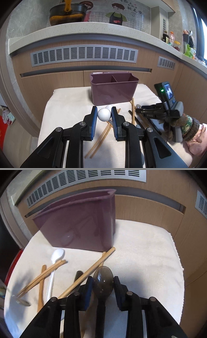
Going by depth from the camera, is the point at column 166, row 86 the nearer one relative to the counter @ column 90, row 28? (yes/no)
yes

Less than 2.2 cm between the lens and the point at column 158, row 140? (yes/no)
no

What's the distance to the point at column 51, row 92 from the camera position in cm? Tell me briefly.
Maybe 40.6 cm.

Please report the distance between the lens and the point at column 46, row 122. Measure in cm. Tell me briefly.
Somewhere near 21.1 cm.

Order the point at column 161, row 63 and the point at column 135, row 111 by distance to the camera: which is closest? Tell me briefly.
The point at column 135, row 111 is nearer the lens.

Is the point at column 109, row 131 less than 30 cm from the camera? (yes/no)
yes

